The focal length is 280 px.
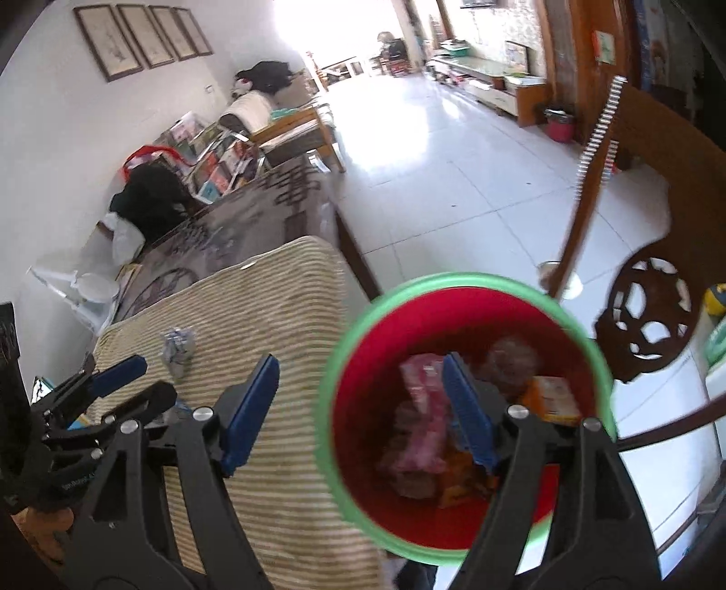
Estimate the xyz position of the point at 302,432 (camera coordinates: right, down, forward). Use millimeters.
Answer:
(-60, 150, 252)

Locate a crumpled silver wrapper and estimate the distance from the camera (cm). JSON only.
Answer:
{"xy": [178, 347], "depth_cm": 34.0}

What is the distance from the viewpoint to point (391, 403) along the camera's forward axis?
28.4cm

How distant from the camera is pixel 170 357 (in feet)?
1.091

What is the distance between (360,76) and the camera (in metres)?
4.420

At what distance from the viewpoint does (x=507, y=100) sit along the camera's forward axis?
169.3cm

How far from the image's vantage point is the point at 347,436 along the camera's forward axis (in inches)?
8.74

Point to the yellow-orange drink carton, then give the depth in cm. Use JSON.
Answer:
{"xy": [551, 400], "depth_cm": 18.4}

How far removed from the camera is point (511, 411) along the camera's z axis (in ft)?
0.237

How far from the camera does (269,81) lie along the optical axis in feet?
8.088

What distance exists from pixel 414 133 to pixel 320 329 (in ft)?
7.560

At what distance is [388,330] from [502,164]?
1.751 metres

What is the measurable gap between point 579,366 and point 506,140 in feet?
6.852

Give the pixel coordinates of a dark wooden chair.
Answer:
(654, 313)

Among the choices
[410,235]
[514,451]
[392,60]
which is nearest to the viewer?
[514,451]

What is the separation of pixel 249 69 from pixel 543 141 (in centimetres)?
322.7

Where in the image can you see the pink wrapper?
(418, 427)

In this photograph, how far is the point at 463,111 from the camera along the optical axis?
2153 mm

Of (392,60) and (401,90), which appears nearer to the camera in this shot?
(401,90)

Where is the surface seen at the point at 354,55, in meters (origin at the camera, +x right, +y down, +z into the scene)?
(-0.128, -4.274, 3.921)

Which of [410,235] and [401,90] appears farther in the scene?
[401,90]
